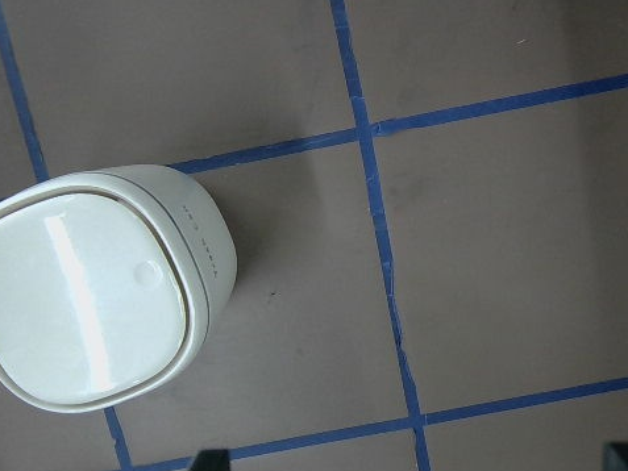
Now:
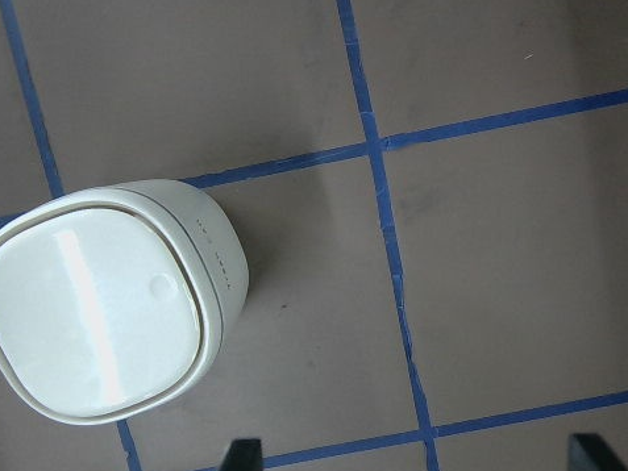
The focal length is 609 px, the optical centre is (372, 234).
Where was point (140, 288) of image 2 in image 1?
[125, 275]
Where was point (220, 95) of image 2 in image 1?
[208, 79]
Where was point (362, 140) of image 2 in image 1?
[352, 125]
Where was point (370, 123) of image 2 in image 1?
[360, 108]
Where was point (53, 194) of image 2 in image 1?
[37, 178]
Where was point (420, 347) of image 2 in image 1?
[410, 335]
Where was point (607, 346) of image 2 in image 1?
[597, 334]
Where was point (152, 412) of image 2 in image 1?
[139, 399]
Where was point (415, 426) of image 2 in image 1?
[404, 414]
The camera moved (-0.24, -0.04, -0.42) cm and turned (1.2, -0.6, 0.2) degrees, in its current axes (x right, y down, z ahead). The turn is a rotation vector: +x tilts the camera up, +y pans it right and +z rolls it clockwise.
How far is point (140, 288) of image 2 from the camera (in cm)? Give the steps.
Same point in image 1: (125, 275)
Lens distortion: small
With the camera's turn undone = (125, 275) rotated by (-1.2, 0.6, -0.2) degrees = (132, 288)
Shift in x = 132 - 140 = -8 px, too small to triangulate
Estimated depth: about 33.9 cm
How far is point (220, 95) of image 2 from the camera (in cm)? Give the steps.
Same point in image 1: (208, 79)
Lens distortion: small
With the camera's turn undone = (208, 79) rotated by (-1.2, 0.6, -0.2) degrees = (215, 93)
Shift in x = 215 - 220 = -5 px, too small to triangulate
Estimated depth: about 45.4 cm
